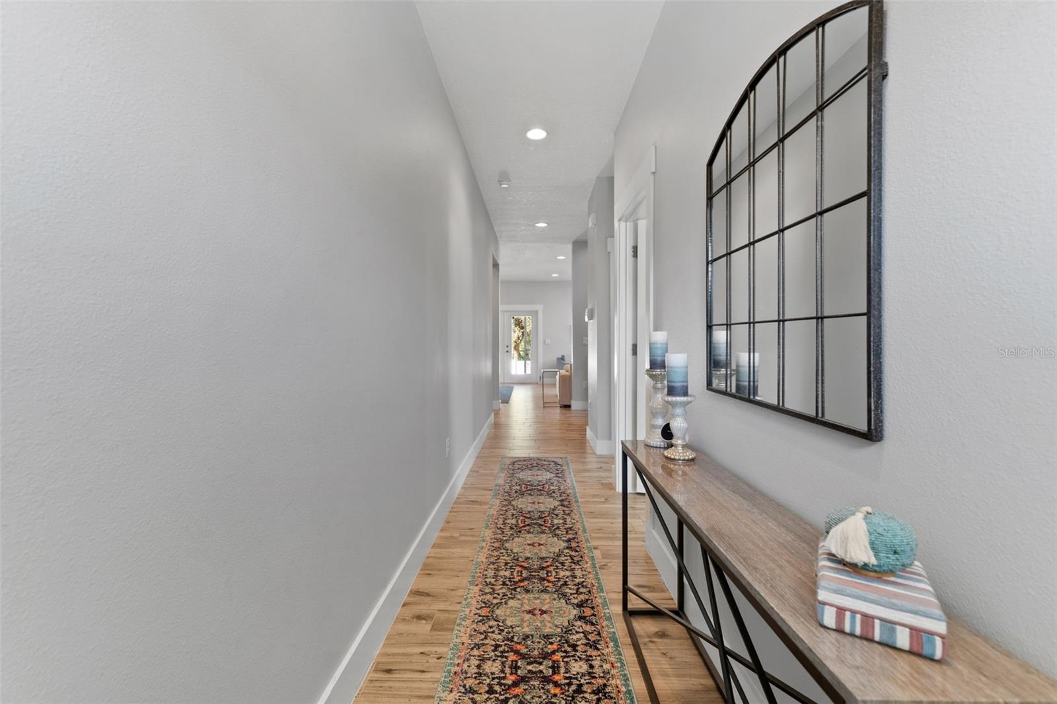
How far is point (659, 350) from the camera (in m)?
1.868
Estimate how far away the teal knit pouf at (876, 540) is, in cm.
65.6
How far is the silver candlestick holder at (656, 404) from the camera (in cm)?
189.1
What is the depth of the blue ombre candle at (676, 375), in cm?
161.1
